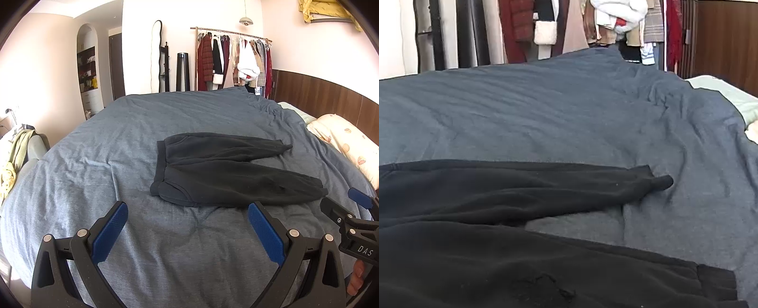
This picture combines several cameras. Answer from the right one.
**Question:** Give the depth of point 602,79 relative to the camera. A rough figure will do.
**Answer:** about 127 centimetres

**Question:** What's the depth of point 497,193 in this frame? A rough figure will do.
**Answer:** about 47 centimetres

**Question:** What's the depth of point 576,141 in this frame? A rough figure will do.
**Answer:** about 73 centimetres

